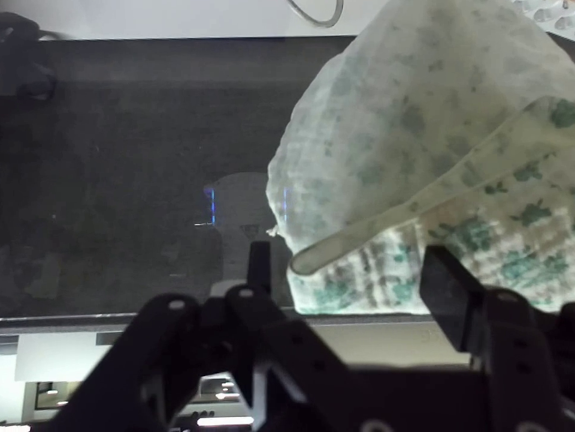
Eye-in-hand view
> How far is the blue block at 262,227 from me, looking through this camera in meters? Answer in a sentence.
This image doesn't seem to have a blue block in it.
> Find the cloth. Give the pixel, then the depth in meters.
374,114, 0.228m
